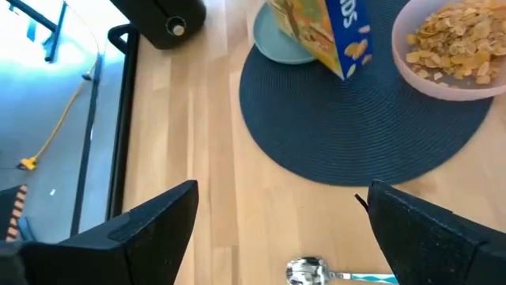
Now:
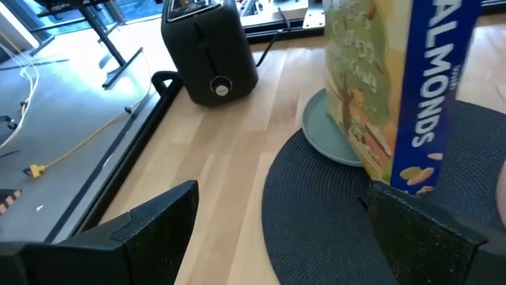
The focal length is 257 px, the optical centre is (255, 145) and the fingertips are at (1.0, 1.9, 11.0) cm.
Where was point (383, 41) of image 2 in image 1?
out of view
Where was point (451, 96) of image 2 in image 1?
out of view
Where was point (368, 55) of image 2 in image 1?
out of view
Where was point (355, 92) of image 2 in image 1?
[293, 1]
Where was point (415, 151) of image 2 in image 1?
[348, 31]
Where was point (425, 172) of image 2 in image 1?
[362, 44]
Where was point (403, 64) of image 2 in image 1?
out of view
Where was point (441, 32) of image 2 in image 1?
out of view
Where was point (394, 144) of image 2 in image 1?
[332, 30]
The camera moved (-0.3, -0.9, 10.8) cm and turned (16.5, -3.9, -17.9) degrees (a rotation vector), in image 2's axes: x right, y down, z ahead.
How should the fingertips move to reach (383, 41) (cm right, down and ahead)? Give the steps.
Same point in image 1: out of view, so can't triangulate
Estimated depth ≈ 19.3 cm
Right of the camera = (x - centre x) · depth / focal length = (383 - 255) · 19.3 / 257 = 9.6 cm
Down from the camera = (y - centre y) · depth / focal length = (41 - 145) · 19.3 / 257 = -7.8 cm
Offset = (right, down, depth) - fingertips = (9.6, -7.8, 19.3) - (1.0, 1.9, 11.0) = (8.6, -9.7, 8.3) cm
Is that point where the fingertips would close? no
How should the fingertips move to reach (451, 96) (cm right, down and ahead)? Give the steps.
Same point in image 1: out of view, so can't triangulate
Estimated depth ≈ 19.8 cm
Right of the camera ≈ 15.4 cm
Down from the camera ≈ -3.8 cm
Offset = (right, down, depth) - fingertips = (15.4, -3.8, 19.8) - (1.0, 1.9, 11.0) = (14.4, -5.7, 8.8) cm
Is that point where the fingertips would close? no
